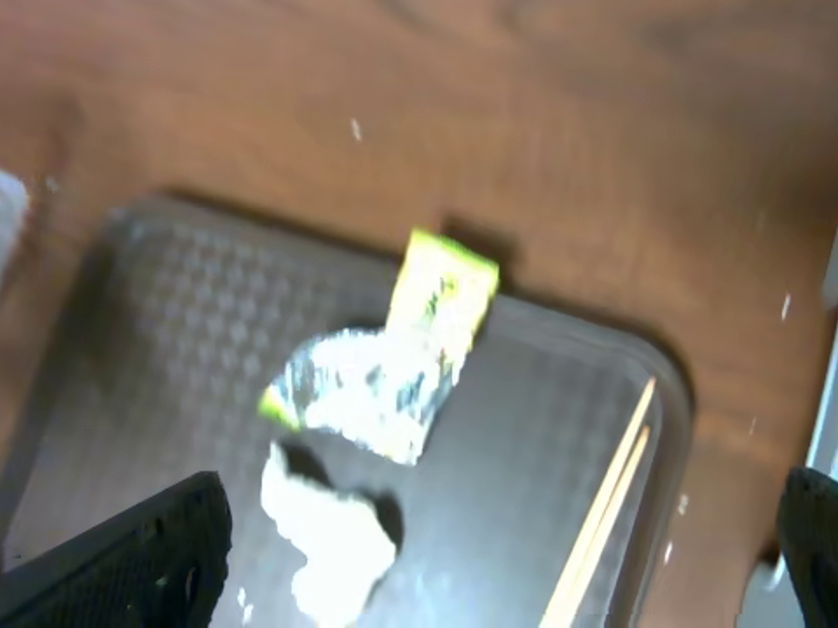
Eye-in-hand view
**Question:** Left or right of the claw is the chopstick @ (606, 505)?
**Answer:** Right.

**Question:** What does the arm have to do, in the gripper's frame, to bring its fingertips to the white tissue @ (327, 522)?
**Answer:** Left: 9.6 centimetres, down: 17.7 centimetres, forward: 17.5 centimetres.

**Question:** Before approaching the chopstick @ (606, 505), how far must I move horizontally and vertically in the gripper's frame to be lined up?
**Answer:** Right: 6.4 centimetres, down: 16.1 centimetres.

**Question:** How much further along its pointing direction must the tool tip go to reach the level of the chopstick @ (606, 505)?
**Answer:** Roughly 17.4 centimetres.

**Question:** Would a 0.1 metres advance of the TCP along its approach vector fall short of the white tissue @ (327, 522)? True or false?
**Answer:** True.

